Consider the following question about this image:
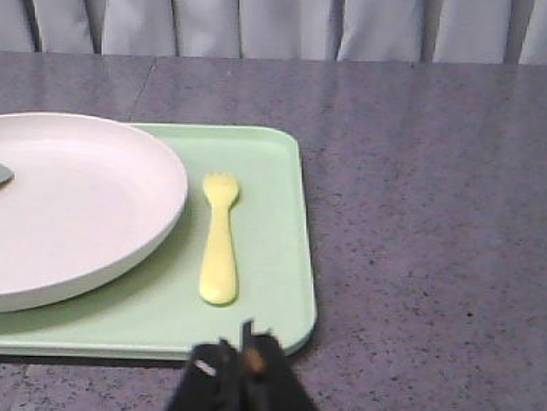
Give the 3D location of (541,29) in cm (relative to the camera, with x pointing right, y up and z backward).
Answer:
(26.9, 17.7, -74.5)

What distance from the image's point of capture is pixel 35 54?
742 mm

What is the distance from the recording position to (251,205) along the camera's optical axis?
494mm

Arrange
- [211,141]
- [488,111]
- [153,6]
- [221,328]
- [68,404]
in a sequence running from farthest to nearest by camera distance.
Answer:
[153,6], [488,111], [211,141], [221,328], [68,404]

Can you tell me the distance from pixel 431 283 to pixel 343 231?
0.071 m

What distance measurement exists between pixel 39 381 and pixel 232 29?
1.589 ft

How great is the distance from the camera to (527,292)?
0.429m

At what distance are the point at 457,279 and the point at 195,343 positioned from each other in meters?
0.165

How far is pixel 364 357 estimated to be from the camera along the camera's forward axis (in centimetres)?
37.4

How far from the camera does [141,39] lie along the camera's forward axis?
0.745 m

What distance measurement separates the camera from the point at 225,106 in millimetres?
646

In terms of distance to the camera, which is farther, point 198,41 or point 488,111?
point 198,41

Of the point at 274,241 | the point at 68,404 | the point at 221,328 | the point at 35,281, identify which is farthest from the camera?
the point at 274,241

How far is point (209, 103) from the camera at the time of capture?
2.125 feet

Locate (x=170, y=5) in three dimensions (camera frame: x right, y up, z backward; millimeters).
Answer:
(-107, 208, -737)

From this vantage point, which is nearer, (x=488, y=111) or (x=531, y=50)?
(x=488, y=111)

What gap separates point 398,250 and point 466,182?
113 mm

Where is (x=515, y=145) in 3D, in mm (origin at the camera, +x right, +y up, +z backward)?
(196, 48, -599)

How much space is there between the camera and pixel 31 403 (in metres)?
0.335

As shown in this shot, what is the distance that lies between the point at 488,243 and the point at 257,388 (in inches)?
15.79

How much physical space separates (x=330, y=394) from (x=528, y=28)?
1.748ft

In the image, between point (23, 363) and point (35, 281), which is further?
point (35, 281)

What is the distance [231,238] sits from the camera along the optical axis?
457 mm
